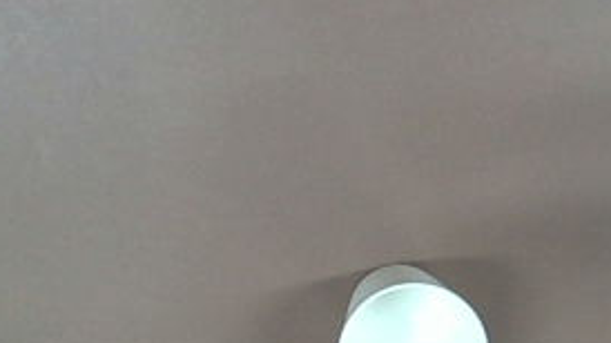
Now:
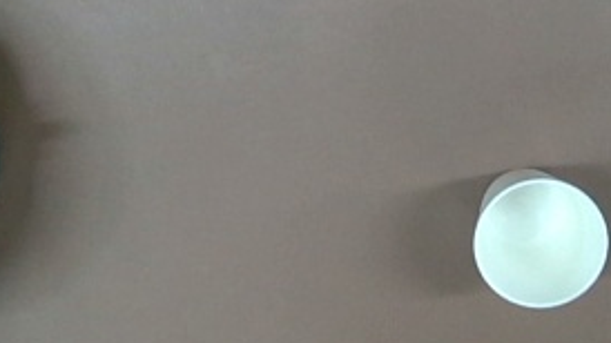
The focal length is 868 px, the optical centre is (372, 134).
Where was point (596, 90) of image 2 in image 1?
[472, 177]
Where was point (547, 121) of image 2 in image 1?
[420, 211]
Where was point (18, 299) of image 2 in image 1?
out of view
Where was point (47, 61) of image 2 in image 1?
out of view
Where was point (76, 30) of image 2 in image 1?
out of view
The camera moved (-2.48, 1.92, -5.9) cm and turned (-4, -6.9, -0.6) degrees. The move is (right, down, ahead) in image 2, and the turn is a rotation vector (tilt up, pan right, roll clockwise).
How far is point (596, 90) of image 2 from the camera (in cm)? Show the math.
Same point in image 1: (472, 177)
Lens distortion: small
Corrected for the turn = (472, 177) rotated by (4, 6.9, 0.6) degrees = (580, 118)
Disparity in y = 118 - 90 = 28 px
Pixels from centre = 118 - 134 = -16 px
Depth = (focal length * move down - pixels from centre * move ahead) / disparity = (868 * 1.92 - (-16) * (-5.9)) / 28 = (1666.56 - 94.4) / 28 = 1572.16 / 28 = 56.1 cm
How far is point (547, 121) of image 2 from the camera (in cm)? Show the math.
Same point in image 1: (420, 211)
Lens distortion: small
Corrected for the turn = (420, 211) rotated by (4, 6.9, 0.6) degrees = (525, 152)
Disparity in y = 152 - 121 = 31 px
Pixels from centre = 152 - 134 = 18 px
Depth = (focal length * move down - pixels from centre * move ahead) / disparity = (868 * 1.92 - 18 * (-5.9)) / 31 = (1666.56 - (-106.2)) / 31 = 1772.76 / 31 = 57.2 cm
